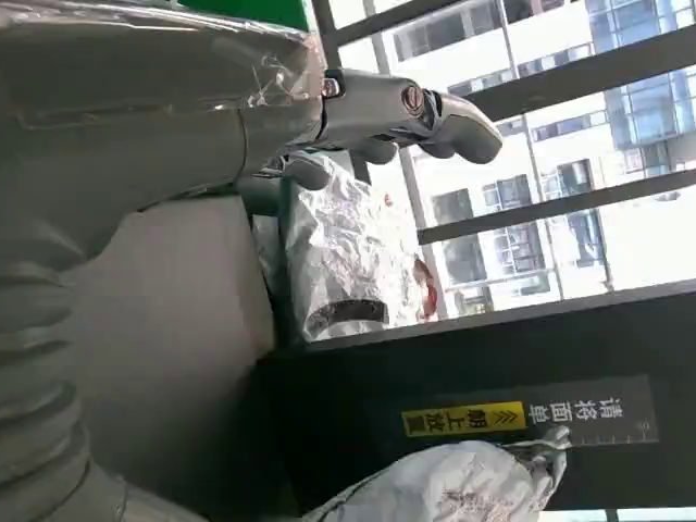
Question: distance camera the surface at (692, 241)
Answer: 174.8 cm.

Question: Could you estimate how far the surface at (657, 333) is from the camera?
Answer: 25.6 cm.

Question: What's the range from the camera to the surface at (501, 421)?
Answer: 29.4 cm.

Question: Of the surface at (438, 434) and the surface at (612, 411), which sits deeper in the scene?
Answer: The surface at (438, 434).

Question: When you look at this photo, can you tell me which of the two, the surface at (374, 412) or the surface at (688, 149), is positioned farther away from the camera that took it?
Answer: The surface at (688, 149).

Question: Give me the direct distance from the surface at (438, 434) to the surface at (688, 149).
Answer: 195.3 cm.

